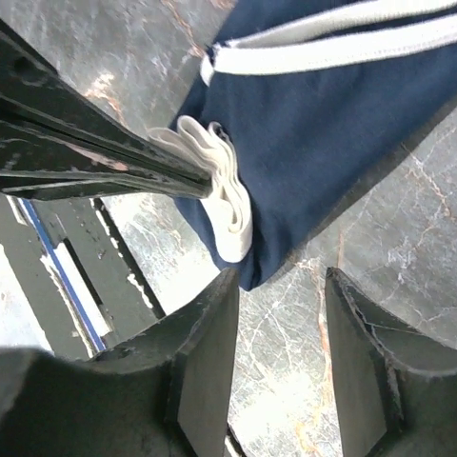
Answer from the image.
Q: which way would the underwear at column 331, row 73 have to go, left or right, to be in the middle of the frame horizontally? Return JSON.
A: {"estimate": "left"}
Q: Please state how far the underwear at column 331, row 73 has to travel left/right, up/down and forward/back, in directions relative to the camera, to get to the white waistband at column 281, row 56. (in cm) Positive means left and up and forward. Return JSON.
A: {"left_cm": 1.8, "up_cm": 0.8, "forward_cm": 0.5}
